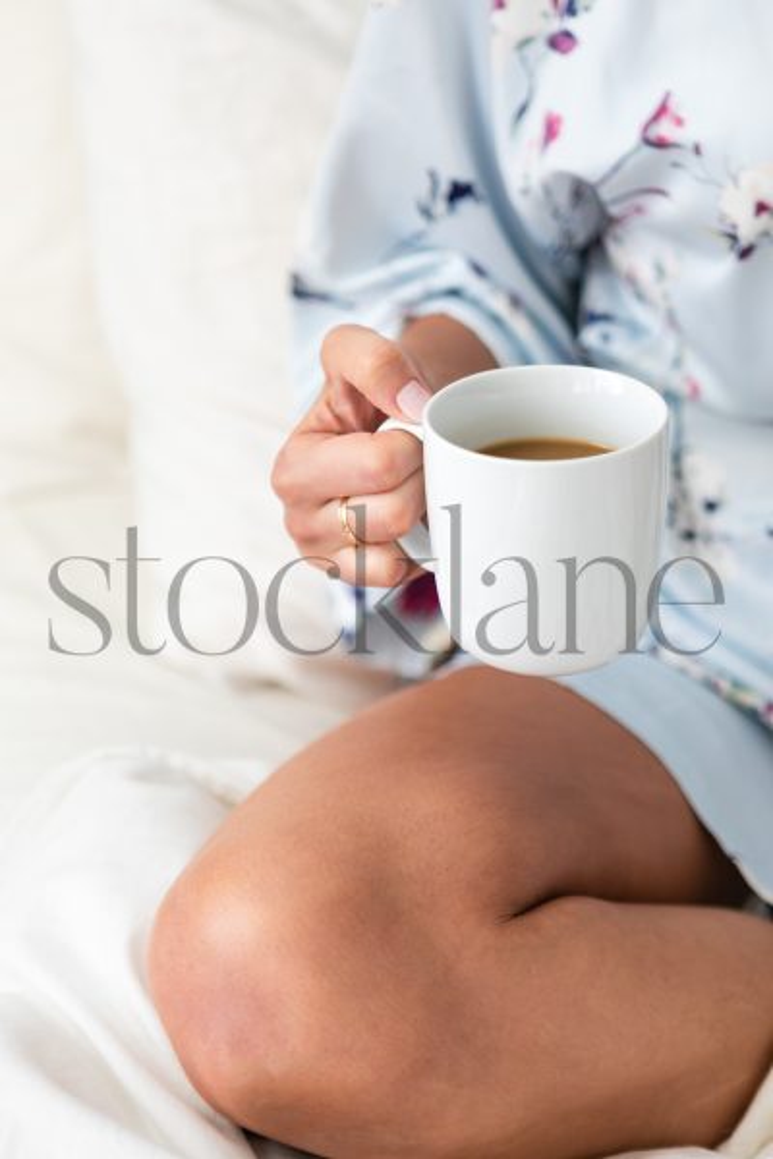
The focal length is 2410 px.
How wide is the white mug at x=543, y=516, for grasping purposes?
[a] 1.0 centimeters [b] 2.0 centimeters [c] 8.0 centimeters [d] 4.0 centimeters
[c]
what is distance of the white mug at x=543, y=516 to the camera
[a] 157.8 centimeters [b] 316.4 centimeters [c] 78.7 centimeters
[c]
